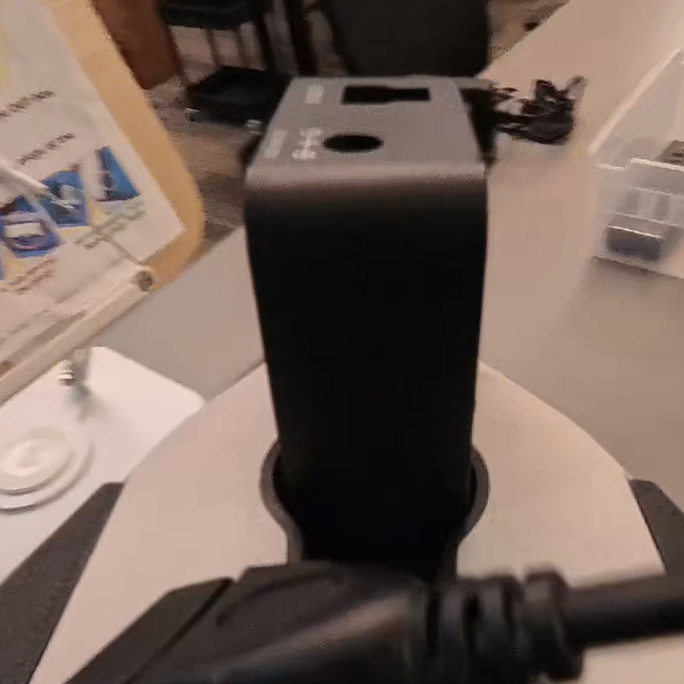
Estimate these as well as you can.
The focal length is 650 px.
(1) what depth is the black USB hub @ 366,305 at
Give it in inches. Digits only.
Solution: 2.7
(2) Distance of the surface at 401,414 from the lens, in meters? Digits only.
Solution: 0.076
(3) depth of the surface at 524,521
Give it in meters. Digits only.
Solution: 0.083
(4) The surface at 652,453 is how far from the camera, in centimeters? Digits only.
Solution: 41.0
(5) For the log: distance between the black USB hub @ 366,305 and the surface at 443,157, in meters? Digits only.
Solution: 0.017
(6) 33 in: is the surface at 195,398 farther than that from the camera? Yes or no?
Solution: No.
